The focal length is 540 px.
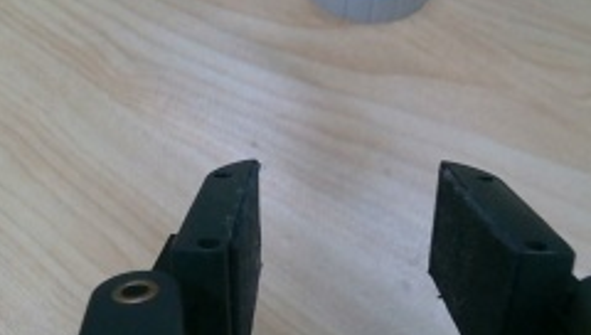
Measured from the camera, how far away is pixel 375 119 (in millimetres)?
198

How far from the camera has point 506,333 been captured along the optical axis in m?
0.075

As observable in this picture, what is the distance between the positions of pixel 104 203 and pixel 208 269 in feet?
0.397

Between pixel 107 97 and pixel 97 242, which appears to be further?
pixel 107 97

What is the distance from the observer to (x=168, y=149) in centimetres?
19.2

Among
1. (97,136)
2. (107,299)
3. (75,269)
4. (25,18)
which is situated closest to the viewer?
(107,299)

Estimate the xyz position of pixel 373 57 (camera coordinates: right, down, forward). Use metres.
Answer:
(0.031, -0.043, 0.212)

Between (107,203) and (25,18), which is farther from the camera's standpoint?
(25,18)

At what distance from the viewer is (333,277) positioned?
0.170m

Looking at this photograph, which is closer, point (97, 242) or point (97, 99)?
point (97, 242)

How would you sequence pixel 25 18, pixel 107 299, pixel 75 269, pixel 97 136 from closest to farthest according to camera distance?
pixel 107 299, pixel 75 269, pixel 97 136, pixel 25 18

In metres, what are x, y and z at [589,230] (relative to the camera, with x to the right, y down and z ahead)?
(0.100, 0.021, 0.178)

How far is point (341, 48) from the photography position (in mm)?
214

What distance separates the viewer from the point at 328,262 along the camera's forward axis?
172 millimetres

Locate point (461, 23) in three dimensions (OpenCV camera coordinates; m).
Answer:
(0.068, -0.059, 0.221)

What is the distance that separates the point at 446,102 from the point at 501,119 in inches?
0.82

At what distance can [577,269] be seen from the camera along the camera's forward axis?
172 mm

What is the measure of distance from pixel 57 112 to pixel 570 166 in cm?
18.7

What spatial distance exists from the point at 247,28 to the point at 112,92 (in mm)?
59

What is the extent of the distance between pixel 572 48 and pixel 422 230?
0.346ft

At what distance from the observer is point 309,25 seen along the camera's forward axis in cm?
21.9

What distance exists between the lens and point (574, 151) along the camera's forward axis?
0.632ft

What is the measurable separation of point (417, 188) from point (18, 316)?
0.135 metres
